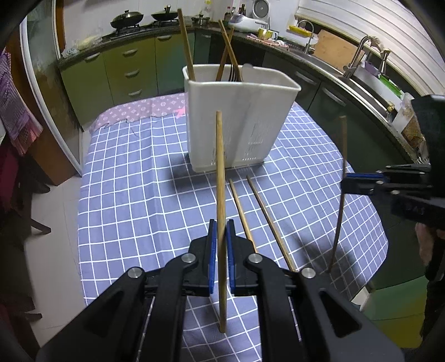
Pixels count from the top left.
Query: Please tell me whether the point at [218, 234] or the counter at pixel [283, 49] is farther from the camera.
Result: I'd go with the counter at pixel [283, 49].
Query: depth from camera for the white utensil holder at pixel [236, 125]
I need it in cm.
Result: Around 20.9 cm.
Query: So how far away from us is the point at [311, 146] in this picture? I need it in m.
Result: The point at [311, 146] sits about 0.362 m away.
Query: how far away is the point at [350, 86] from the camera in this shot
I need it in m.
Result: Approximately 0.584 m.
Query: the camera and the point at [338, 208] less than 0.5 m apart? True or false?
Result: true
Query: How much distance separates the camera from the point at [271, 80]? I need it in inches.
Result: 8.4 in.
